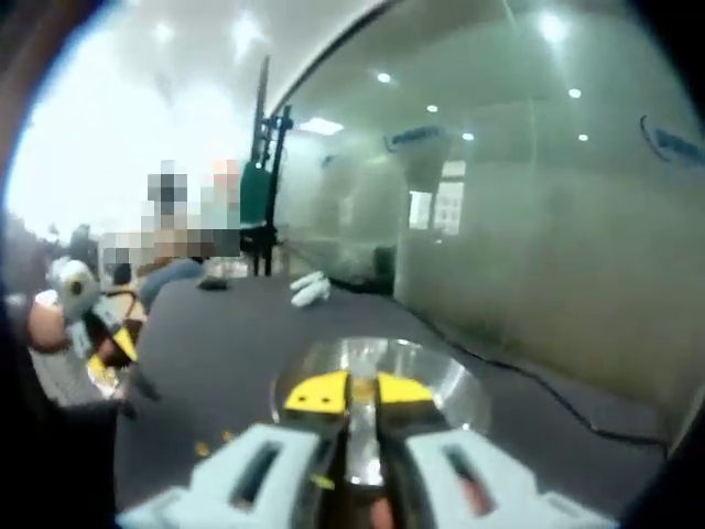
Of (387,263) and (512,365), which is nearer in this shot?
(512,365)

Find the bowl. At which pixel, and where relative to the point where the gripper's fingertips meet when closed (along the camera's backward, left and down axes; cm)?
(446, 380), offset (-9.8, -8.4, 7.3)

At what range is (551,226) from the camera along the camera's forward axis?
1.160 feet

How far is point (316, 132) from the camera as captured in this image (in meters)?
1.253

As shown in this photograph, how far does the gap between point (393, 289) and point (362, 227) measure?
0.934ft

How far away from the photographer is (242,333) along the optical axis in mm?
404

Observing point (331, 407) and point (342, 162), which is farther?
point (342, 162)

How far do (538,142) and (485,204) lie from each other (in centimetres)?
20.9

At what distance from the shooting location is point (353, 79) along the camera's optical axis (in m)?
0.919

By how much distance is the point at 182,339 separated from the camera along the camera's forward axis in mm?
323

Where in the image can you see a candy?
(202, 449)

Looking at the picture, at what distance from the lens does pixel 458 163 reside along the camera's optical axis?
531 millimetres

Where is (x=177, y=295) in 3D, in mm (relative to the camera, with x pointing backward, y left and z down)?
(-496, 520, 83)

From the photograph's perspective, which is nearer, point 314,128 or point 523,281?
point 523,281

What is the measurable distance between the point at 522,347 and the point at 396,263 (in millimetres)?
479

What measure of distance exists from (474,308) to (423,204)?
327 millimetres

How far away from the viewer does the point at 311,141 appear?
1.325 metres

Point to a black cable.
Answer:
(552, 386)

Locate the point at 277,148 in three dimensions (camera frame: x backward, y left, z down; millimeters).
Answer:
(-870, 374, -518)

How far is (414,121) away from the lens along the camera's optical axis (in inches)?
25.03
